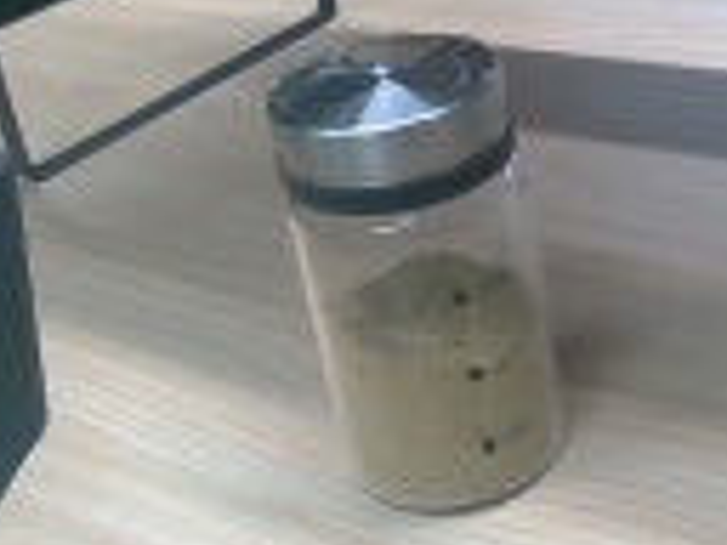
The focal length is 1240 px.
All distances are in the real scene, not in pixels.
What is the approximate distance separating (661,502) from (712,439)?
0.110 ft

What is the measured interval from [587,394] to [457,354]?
0.08 meters

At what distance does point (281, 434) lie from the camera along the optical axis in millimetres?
459

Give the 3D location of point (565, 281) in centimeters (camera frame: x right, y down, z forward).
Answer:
(8.4, 0.3, 50.6)

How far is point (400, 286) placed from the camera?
36.9 centimetres

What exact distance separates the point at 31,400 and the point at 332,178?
25.5cm

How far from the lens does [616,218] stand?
537 millimetres

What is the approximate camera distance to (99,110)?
0.78 meters

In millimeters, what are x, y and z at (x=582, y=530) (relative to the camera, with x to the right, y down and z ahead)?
(68, 78, 384)

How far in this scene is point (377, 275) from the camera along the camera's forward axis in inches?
14.53

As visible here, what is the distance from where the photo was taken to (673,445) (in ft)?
1.33

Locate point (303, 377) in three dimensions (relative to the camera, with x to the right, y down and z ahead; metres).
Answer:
(-0.021, 0.039, 0.487)

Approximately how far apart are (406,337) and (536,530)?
0.07 meters

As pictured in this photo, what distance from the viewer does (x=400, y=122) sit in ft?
1.14

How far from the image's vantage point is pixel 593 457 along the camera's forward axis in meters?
0.41

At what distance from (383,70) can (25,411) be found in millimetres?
273

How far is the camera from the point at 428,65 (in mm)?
365

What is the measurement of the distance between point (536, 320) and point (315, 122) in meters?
0.10
